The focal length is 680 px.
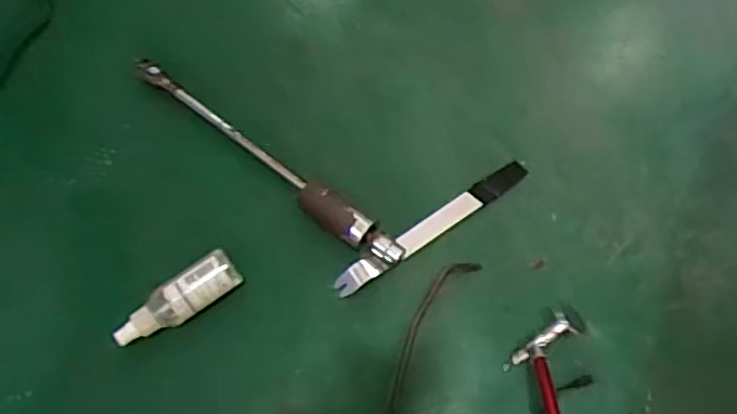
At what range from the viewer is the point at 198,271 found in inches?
27.24

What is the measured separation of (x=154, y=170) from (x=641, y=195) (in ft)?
1.78

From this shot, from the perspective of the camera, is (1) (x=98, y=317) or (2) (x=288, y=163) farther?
(1) (x=98, y=317)

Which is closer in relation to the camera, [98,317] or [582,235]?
[582,235]

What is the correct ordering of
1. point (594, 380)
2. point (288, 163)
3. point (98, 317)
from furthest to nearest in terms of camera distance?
1. point (98, 317)
2. point (288, 163)
3. point (594, 380)

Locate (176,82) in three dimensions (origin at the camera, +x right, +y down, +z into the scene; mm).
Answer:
(-221, -142, 782)

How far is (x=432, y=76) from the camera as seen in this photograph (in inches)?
31.16

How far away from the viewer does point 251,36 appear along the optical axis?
791 millimetres

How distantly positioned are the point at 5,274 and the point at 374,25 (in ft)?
1.70

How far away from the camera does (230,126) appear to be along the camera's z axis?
0.77m

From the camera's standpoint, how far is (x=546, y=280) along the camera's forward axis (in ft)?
2.33

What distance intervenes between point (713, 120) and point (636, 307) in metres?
0.23

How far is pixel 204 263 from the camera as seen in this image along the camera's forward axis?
27.21 inches

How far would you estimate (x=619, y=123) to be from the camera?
76.0 centimetres

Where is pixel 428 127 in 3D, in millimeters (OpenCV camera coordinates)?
(69, -91, 778)

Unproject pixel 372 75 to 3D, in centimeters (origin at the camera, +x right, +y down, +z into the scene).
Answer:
(0.4, -15.3, 79.3)

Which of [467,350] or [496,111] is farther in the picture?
[496,111]

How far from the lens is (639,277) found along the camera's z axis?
70.8 centimetres

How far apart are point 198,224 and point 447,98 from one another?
32.6 cm

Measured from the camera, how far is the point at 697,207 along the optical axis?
727 mm

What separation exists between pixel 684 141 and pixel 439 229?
288mm

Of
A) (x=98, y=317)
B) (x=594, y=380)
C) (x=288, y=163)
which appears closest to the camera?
(x=594, y=380)

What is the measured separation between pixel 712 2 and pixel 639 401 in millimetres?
474
